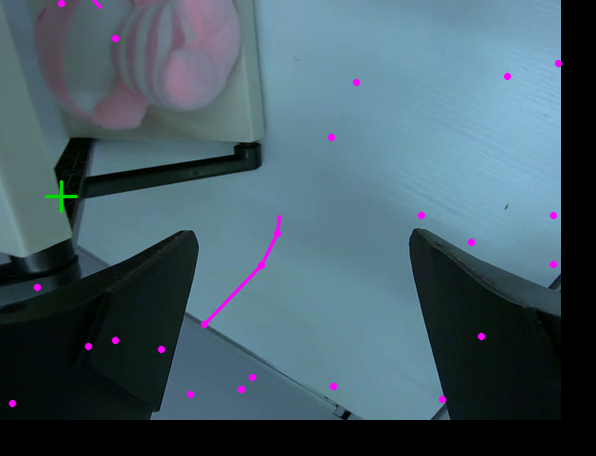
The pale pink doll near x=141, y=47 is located 199 mm from the end effector's fingertips.
